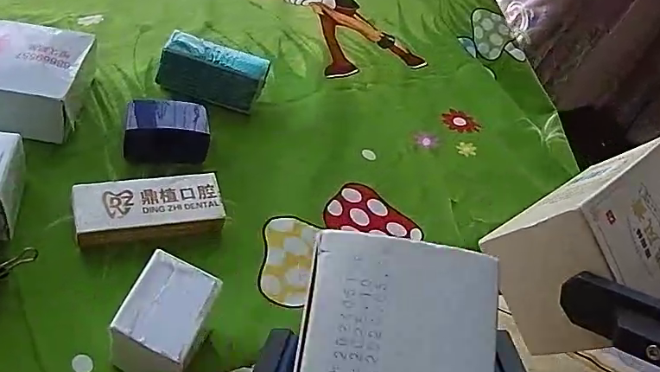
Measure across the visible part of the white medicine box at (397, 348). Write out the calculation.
Actual size ≈ 3.8 cm
Edges: (300, 333), (494, 364)
Size in the image = √((494 − 300)² + (364 − 333)²) = 196 px
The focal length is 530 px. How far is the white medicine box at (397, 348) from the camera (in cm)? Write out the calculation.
Depth = focal length × actual size ÷ size in the image = 530 × 3.8 ÷ 196 = 10.3 cm
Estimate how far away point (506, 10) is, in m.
1.189
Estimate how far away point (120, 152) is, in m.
0.281
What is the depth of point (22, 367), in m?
0.187
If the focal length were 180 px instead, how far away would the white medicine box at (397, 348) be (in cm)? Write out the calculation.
Depth = focal length × actual size ÷ size in the image = 180 × 3.8 ÷ 196 = 3.5 cm
